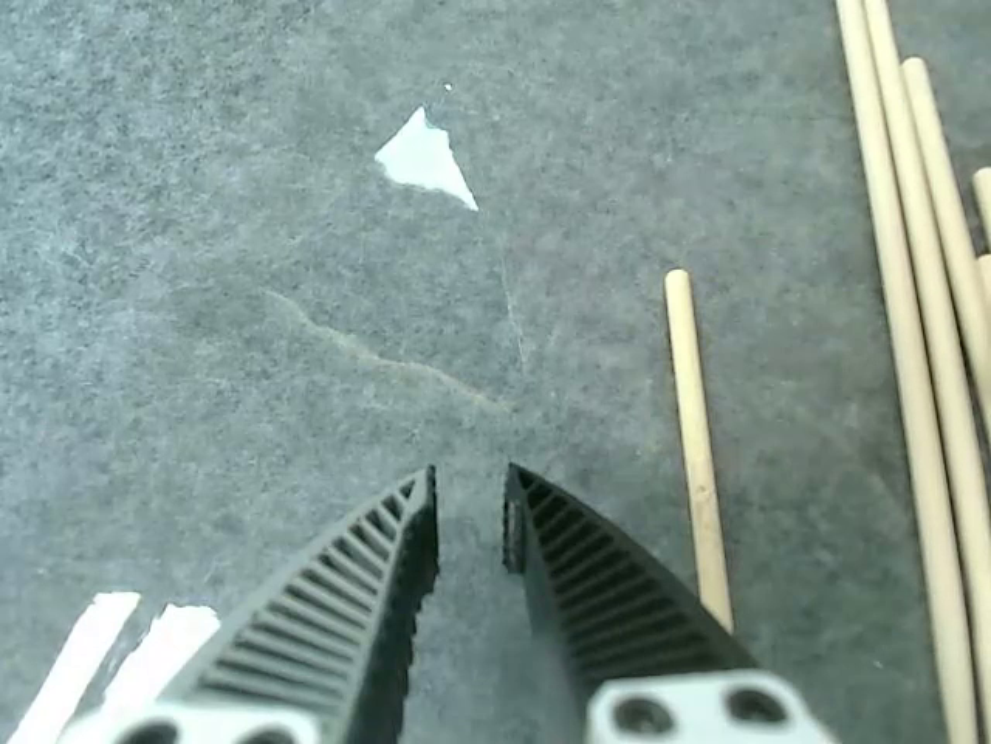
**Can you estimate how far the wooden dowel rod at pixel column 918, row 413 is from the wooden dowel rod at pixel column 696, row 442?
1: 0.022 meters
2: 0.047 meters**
2

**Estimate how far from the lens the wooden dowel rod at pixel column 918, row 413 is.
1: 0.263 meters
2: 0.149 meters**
2

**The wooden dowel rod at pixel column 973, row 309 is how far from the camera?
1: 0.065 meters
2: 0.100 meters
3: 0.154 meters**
3

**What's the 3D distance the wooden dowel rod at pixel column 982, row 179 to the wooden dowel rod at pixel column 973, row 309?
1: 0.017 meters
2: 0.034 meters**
2

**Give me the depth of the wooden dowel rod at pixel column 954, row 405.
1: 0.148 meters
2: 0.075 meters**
1

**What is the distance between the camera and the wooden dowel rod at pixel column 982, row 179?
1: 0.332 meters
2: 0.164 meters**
2

